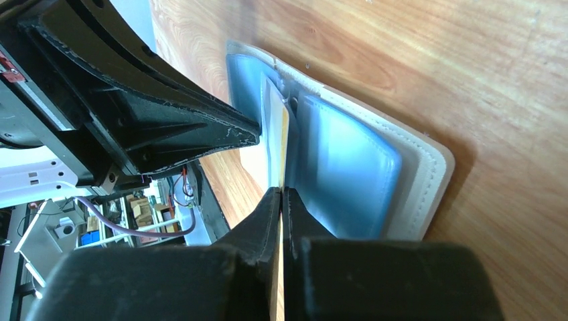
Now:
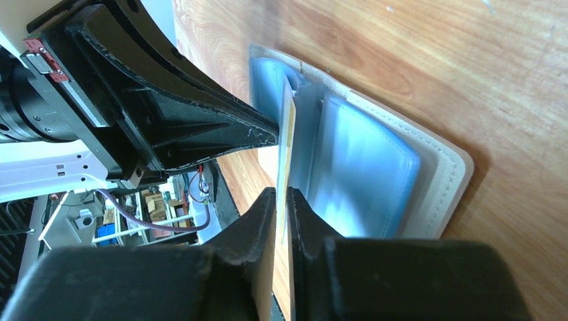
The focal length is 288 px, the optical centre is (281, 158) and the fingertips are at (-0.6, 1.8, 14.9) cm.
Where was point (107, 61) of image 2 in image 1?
[68, 59]
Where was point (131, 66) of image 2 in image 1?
[96, 64]
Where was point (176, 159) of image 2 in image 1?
[152, 162]
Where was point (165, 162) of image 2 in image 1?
[140, 165]
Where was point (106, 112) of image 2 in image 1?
[71, 114]
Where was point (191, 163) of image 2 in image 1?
[168, 166]
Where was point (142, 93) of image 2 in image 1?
[111, 94]
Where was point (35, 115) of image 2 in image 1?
out of view
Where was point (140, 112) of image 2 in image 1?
[111, 113]
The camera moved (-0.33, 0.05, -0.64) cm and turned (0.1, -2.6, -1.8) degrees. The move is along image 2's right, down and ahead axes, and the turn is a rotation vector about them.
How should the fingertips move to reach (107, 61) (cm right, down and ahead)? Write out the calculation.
Same point in image 1: (68, 59)
Lens distortion: small, but there's too little parallax to triangulate reliably
Depth ≈ 13.9 cm
Right of the camera ≈ -8.5 cm
Down from the camera ≈ -4.8 cm
From the fingertips = (right, down, depth) - fingertips = (-8.5, -4.8, 13.9) - (-0.6, 1.8, 14.9) = (-7.9, -6.6, -1.0) cm
Would the fingertips close on that exact spot? no
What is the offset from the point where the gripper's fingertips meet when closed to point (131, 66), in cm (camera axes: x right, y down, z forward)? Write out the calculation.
Same point in image 1: (96, 64)
Lens distortion: small, but there's too little parallax to triangulate reliably
Depth ≈ 13.9 cm
Right of the camera = (x - centre x) · depth / focal length = (131 - 281) · 13.9 / 288 = -7.2 cm
Down from the camera = (y - centre y) · depth / focal length = (66 - 158) · 13.9 / 288 = -4.4 cm
From the fingertips = (right, down, depth) - fingertips = (-7.2, -4.4, 13.9) - (-0.6, 1.8, 14.9) = (-6.6, -6.2, -1.0) cm
Would the fingertips close on that exact spot? no
